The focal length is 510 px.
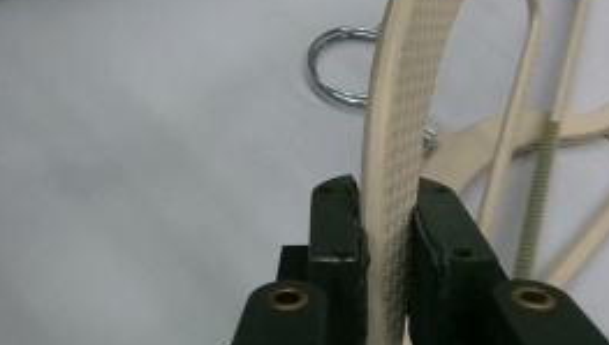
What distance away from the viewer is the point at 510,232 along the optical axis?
19.6 centimetres

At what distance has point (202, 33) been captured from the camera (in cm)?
25.2

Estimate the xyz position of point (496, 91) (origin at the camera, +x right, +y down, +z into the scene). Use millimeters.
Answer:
(93, -39, 239)

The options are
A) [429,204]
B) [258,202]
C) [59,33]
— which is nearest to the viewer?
[429,204]

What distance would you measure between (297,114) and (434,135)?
6.1 centimetres

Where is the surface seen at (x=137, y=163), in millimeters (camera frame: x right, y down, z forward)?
(-67, -4, 209)

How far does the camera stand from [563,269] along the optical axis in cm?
18.5

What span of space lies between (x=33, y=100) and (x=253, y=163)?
0.101 m

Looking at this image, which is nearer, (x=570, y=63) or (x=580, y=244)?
(x=580, y=244)

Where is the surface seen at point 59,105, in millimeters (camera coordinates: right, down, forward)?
(-105, -29, 224)

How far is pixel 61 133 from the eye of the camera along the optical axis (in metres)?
0.216

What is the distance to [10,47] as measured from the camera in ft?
0.793

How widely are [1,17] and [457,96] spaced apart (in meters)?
0.222

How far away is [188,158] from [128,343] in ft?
0.251

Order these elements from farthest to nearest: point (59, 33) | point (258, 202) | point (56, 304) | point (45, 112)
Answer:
point (59, 33)
point (45, 112)
point (258, 202)
point (56, 304)

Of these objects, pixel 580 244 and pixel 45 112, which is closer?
pixel 580 244

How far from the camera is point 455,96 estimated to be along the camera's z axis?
23.6 cm

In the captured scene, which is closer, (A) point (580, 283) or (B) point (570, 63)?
(A) point (580, 283)

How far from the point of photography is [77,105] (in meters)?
0.224

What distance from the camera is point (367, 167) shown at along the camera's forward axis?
0.086 m

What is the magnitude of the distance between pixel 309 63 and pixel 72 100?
10.6 cm

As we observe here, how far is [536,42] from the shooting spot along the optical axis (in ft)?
0.837

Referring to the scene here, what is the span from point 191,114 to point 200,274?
0.247ft
